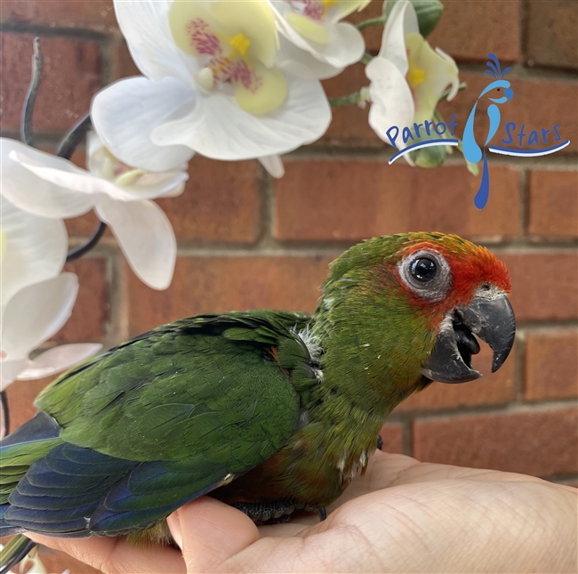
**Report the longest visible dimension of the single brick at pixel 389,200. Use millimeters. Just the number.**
215

